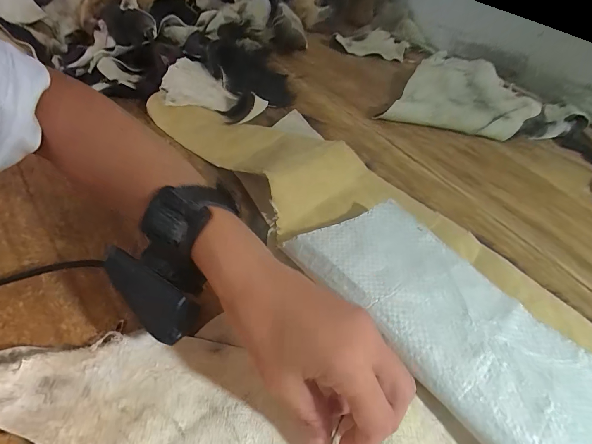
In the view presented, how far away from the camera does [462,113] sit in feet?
1.409

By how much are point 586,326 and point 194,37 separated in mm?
516

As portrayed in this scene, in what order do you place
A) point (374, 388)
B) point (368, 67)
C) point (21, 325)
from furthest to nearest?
1. point (368, 67)
2. point (21, 325)
3. point (374, 388)

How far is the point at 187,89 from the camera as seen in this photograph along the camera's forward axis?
15.54 inches

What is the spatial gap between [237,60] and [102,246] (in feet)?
0.894

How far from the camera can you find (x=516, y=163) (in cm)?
40.0

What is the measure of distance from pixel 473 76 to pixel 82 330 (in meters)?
0.572

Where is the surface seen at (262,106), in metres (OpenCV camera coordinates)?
(-0.042, -0.144, 0.400)

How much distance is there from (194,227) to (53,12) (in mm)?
527

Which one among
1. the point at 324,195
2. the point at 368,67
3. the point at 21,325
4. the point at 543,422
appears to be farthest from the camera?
the point at 368,67

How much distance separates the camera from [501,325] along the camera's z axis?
23.4 centimetres

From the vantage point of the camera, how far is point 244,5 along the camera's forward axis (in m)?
0.552

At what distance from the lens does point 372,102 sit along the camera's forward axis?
47.4 cm

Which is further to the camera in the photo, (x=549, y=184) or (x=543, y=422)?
(x=549, y=184)

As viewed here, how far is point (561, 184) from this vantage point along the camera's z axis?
37.8 centimetres

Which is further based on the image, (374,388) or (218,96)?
(218,96)

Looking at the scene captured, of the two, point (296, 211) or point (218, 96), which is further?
point (218, 96)

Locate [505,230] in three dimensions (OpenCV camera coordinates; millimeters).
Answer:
(217, 9, 331)

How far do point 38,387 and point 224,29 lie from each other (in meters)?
0.413

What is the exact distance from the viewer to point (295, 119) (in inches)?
15.55

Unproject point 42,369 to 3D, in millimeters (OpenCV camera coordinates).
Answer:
(-169, 99, 214)

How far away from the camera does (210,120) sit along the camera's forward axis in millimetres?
398

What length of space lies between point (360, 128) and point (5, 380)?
424 mm
